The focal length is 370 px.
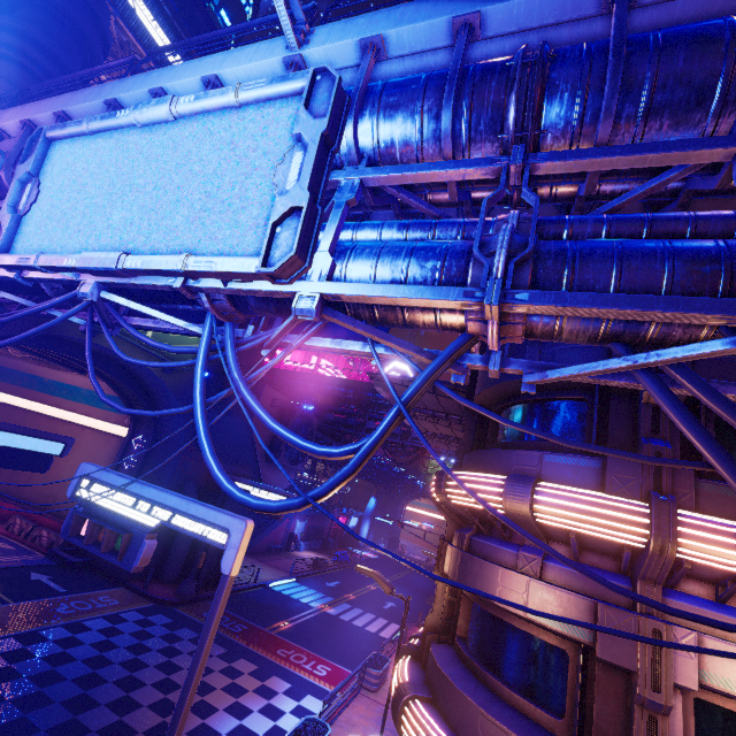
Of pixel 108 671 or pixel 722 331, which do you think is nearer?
pixel 722 331

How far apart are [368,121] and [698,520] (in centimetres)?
814

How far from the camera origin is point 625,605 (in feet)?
20.5

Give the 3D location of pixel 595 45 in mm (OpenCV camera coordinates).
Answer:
(2912, -4136, 4719)

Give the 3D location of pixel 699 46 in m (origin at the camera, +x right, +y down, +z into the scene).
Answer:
(3.80, -3.68, 4.22)

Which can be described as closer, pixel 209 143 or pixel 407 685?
pixel 209 143

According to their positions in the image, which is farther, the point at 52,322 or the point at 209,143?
the point at 52,322

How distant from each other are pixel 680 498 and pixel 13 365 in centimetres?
3969

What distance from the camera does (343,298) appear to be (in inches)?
202

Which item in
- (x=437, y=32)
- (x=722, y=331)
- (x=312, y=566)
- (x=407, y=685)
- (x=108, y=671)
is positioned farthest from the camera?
(x=312, y=566)

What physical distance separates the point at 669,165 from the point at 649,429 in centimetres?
444

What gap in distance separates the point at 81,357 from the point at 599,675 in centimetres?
2559

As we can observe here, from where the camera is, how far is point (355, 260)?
5.55 m

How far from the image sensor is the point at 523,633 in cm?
714

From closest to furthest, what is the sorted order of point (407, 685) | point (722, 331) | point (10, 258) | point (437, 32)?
1. point (722, 331)
2. point (437, 32)
3. point (10, 258)
4. point (407, 685)

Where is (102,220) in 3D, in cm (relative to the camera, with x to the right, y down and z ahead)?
(-458, -255, 636)

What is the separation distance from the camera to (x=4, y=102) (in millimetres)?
12422

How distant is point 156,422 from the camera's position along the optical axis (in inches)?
1017

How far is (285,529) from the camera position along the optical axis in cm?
4225

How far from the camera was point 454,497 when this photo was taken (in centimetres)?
855

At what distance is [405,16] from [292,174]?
11.3 ft

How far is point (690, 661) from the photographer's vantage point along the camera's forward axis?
547 cm

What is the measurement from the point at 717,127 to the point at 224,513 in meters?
9.67
